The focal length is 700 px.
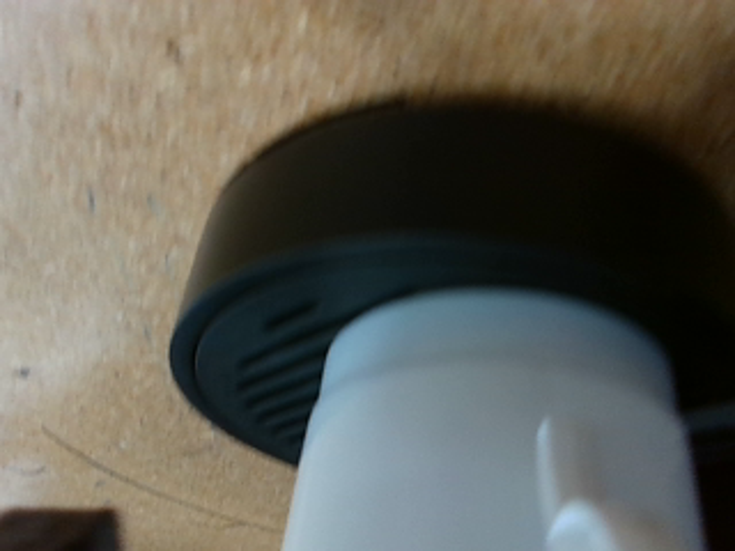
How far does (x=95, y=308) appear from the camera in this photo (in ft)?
0.627

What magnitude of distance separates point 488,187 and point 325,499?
52 mm

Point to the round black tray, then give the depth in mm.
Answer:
[322,253], 107 mm

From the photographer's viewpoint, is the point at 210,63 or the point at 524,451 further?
the point at 210,63

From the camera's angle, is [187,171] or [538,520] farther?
[187,171]

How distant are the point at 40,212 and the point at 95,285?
0.095 ft

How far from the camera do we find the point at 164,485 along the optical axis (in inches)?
12.65

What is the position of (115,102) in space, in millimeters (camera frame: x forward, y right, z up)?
(127, -47, 31)

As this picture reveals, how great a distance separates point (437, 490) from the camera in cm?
9.4

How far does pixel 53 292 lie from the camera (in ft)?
0.611

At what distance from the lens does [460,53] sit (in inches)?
4.35

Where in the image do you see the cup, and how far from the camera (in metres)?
[494, 441], 0.096 metres

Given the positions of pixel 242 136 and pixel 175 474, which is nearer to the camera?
pixel 242 136

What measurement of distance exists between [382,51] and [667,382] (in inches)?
2.79

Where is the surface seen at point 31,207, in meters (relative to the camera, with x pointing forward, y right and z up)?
(0.156, -0.077, 0.015)

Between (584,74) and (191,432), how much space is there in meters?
0.203

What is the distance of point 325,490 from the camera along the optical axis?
10.5 cm

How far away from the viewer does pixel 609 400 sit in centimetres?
10.3

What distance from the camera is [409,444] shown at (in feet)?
0.325
